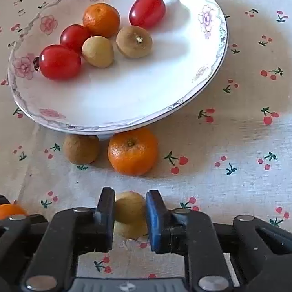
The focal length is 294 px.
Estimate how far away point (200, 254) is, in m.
0.070
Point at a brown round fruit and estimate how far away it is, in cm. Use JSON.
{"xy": [81, 148], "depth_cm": 19.7}
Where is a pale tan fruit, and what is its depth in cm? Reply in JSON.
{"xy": [130, 213], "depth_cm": 13.1}
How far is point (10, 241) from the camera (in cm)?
7.4
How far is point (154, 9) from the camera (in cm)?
24.0
